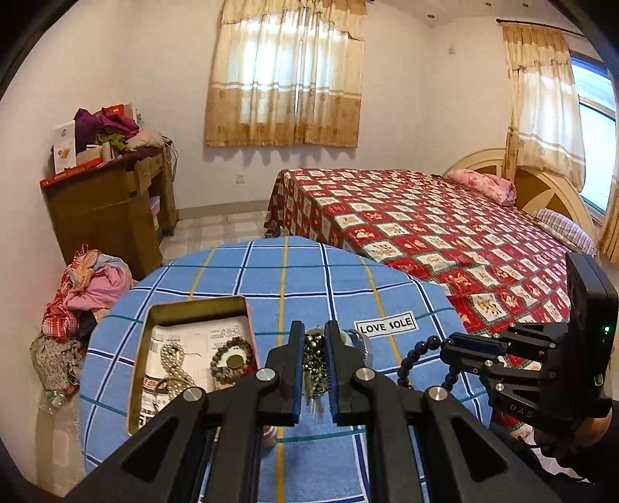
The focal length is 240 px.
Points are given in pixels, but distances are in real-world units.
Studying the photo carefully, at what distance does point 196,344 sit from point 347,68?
99.30 inches

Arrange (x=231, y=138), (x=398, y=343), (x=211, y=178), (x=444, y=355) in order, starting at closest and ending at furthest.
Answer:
(x=444, y=355)
(x=398, y=343)
(x=231, y=138)
(x=211, y=178)

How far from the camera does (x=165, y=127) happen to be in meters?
1.538

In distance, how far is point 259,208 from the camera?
7.610 ft

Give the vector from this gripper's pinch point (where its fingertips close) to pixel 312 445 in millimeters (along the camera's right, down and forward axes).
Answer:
(0, 146, 61)

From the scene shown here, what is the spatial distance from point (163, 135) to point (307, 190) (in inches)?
65.08

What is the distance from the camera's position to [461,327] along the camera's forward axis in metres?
0.313

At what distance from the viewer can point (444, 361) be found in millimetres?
175

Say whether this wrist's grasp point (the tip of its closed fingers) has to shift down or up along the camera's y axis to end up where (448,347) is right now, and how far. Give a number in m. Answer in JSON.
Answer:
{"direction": "down", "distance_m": 0.036}

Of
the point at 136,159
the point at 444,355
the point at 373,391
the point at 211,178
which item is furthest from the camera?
the point at 211,178

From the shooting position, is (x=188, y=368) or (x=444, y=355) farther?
(x=188, y=368)

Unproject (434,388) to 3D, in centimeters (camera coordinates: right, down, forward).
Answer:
(4.2, 4.1, 6.6)

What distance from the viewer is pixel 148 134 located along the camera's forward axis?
1.097 meters

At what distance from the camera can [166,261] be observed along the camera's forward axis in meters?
1.471

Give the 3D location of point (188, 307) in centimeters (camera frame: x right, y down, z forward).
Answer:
(-17.5, 5.8, 30.0)

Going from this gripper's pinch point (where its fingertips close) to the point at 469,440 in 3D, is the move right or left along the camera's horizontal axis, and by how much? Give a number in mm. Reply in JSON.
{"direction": "right", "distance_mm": 46}

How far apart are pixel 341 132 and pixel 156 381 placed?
2417mm

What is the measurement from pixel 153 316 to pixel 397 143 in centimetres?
281.0

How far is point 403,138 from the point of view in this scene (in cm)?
231.6

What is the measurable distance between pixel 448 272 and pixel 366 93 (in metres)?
2.317

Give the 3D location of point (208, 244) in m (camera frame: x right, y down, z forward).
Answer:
(-0.804, -0.174, 1.713)

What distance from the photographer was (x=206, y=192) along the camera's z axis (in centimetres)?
204.5

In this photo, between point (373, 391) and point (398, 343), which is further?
point (398, 343)

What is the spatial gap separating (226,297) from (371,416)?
0.286m

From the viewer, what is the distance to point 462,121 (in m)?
1.774

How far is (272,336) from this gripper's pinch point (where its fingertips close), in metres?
0.207

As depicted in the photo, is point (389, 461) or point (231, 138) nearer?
point (389, 461)
